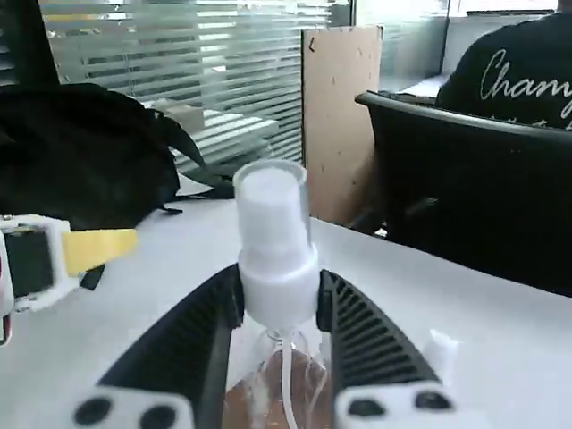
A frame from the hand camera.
What's the camera depth reading for the spot at pixel (200,80)?
=> That's 0.880 m.
Distance of the spot at pixel (333,232) from camera < 0.27 m? True or false?
=> False
What's the length of the vector from the spot at pixel (200,80) to the spot at pixel (399,38)?
=> Best guess: 0.852 m.
